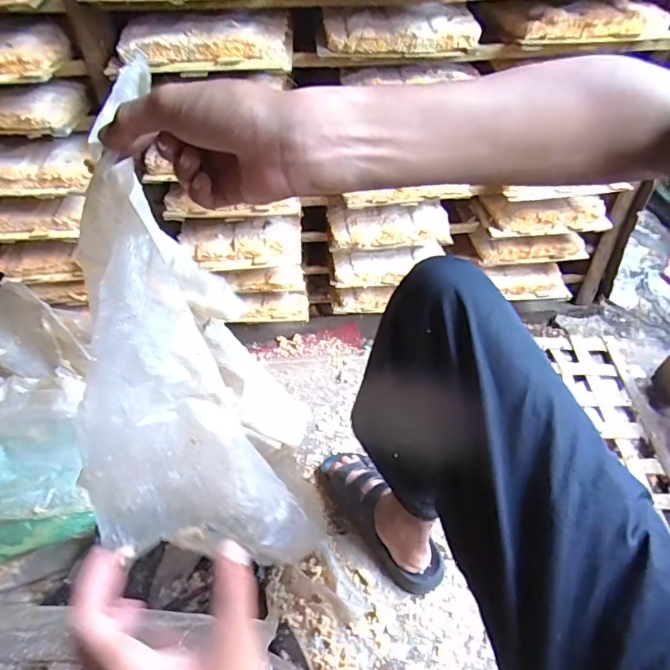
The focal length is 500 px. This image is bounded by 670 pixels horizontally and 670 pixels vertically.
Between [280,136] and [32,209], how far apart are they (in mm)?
661

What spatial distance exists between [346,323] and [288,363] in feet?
0.522

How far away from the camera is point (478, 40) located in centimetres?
67.3

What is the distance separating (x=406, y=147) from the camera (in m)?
0.278

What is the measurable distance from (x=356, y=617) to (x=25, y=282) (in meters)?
0.754

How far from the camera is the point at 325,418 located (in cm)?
97.3

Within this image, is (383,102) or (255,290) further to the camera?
(255,290)

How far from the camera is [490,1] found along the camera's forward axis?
0.662 meters

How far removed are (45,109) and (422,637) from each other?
0.915m

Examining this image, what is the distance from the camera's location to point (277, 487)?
1.577 ft

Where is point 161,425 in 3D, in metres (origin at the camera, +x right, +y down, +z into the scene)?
(-0.138, 0.073, 0.397)

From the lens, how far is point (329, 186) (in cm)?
28.5

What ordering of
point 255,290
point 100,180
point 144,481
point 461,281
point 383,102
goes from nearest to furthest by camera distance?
1. point 383,102
2. point 100,180
3. point 144,481
4. point 461,281
5. point 255,290

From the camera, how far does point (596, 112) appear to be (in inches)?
11.03

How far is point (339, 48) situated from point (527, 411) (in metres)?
0.537

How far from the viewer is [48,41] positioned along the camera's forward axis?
65.7cm

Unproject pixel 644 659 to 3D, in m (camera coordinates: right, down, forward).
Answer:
(0.223, 0.234, 0.358)

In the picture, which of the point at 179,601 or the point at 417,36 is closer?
the point at 417,36

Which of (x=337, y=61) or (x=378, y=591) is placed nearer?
(x=337, y=61)

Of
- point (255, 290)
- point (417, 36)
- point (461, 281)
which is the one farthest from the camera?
point (255, 290)

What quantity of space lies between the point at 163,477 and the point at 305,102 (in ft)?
1.024

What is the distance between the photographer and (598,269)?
1043 mm

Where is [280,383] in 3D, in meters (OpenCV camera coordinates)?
(-0.111, 0.099, 1.010)
